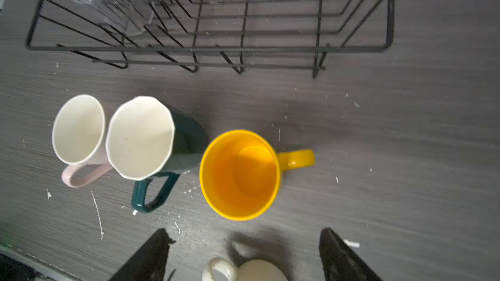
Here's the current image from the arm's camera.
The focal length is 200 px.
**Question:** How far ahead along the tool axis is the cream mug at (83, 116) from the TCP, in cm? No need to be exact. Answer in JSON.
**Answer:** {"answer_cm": 19}

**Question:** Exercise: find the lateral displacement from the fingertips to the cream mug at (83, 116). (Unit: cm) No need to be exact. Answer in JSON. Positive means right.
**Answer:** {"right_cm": -22}

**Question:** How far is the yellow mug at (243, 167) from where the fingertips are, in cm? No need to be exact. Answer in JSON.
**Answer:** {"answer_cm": 19}

